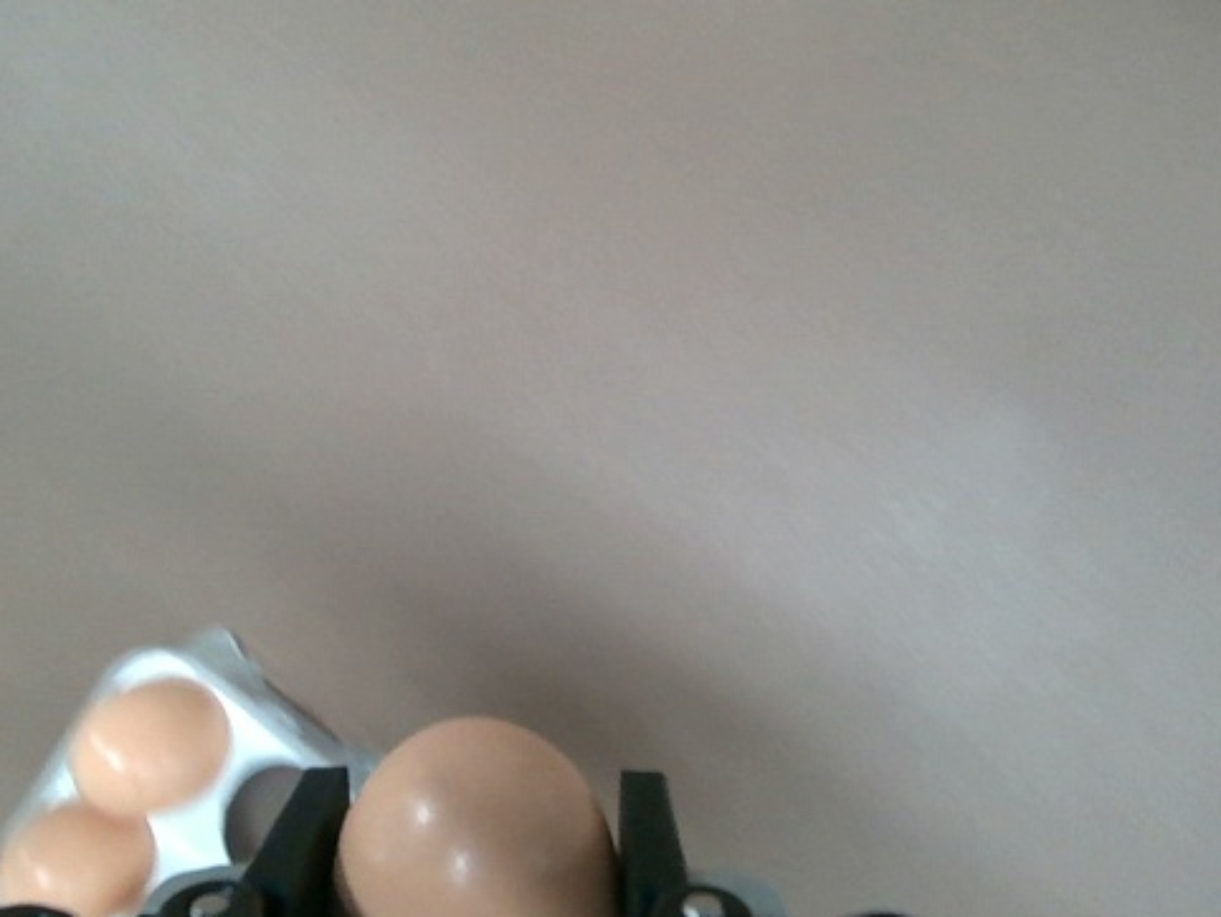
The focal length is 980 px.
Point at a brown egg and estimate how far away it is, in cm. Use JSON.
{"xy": [150, 746], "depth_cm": 29.1}
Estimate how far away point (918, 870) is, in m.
0.291
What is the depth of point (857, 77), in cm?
33.0
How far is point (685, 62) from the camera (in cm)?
34.4
